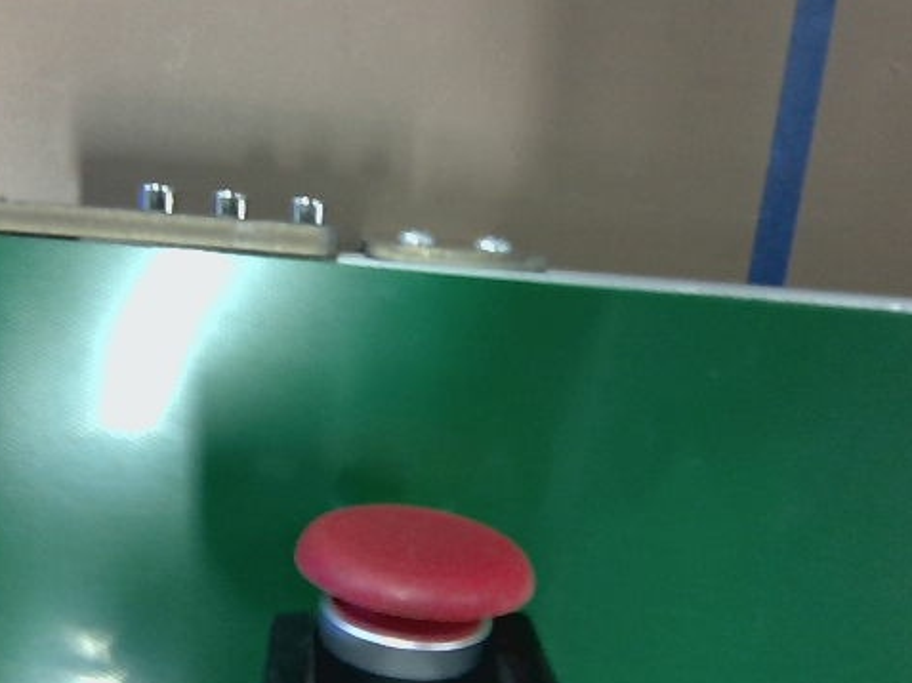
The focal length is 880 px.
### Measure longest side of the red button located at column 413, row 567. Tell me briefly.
About 4.1 cm, I think.

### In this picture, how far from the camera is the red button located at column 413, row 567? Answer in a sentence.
I'd estimate 14.8 cm.

